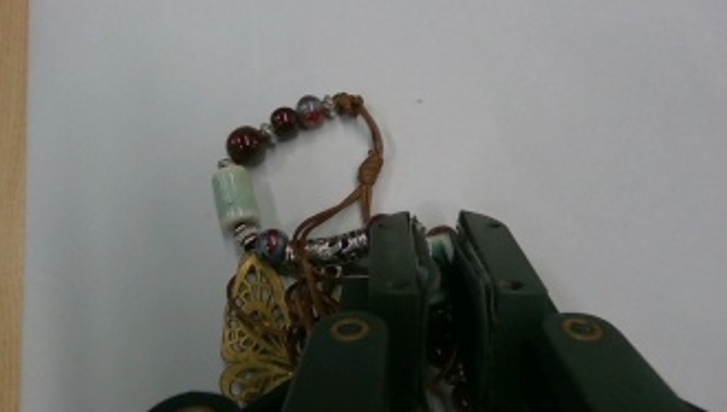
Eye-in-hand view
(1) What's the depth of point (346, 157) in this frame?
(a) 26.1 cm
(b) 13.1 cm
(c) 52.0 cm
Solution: b
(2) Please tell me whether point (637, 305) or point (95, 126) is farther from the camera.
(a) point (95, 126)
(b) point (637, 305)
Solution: a
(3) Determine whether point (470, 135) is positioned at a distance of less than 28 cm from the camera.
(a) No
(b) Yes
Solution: b
